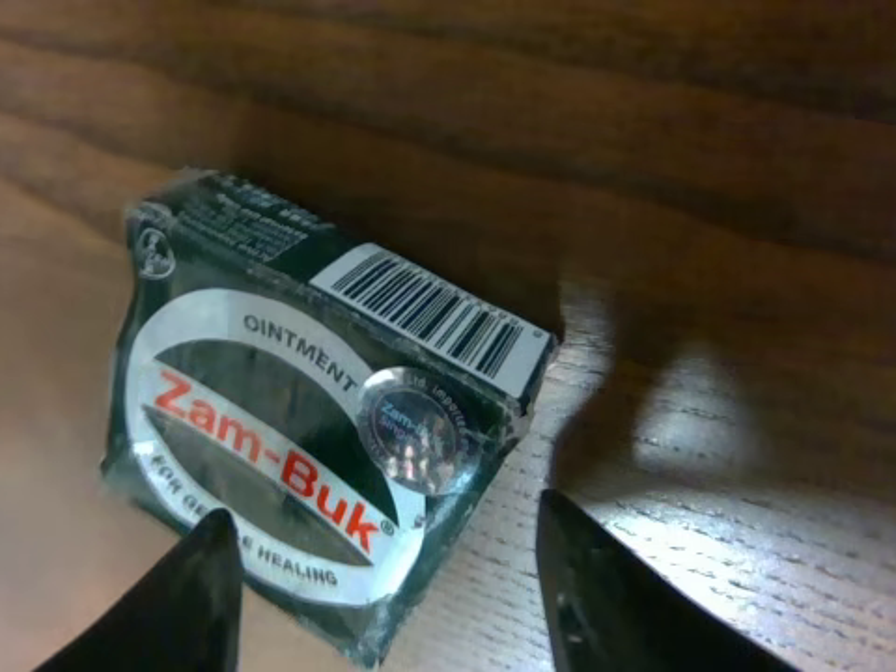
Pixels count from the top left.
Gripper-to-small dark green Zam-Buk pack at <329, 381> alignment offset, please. 0.006 m to the left, 0.031 m up
